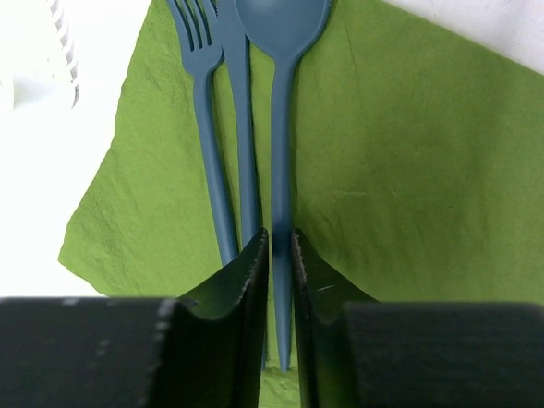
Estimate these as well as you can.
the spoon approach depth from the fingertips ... 2.4 inches
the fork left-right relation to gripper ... left
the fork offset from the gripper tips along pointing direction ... 3.1 inches
